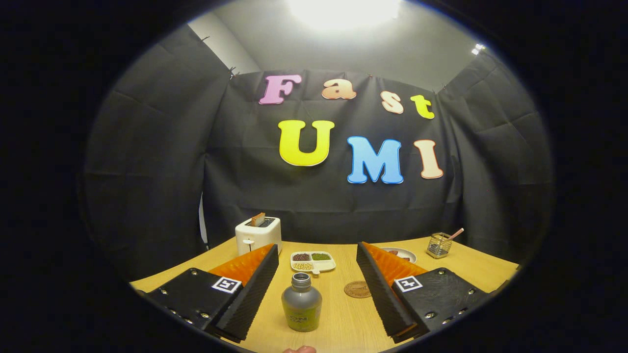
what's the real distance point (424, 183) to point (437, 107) Somewhere around 82.7 centimeters.
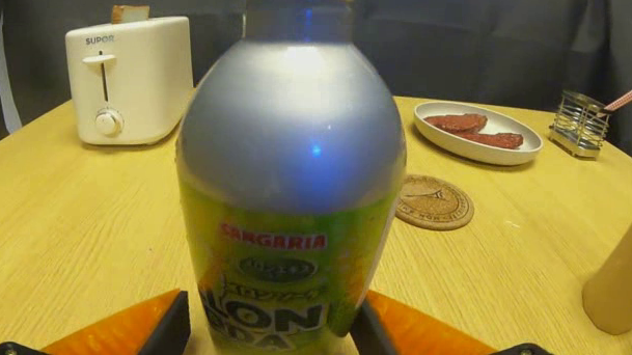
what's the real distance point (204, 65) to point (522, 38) Somewhere around 81.2 centimeters.
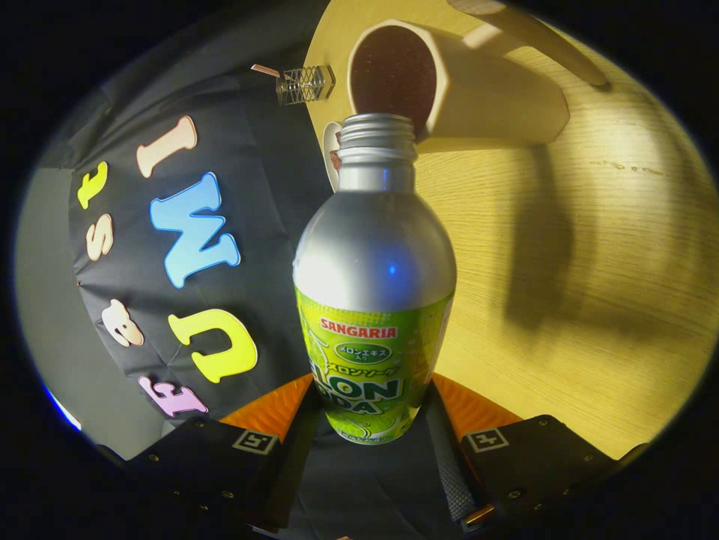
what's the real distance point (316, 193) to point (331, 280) Somewhere around 69.9 centimeters.
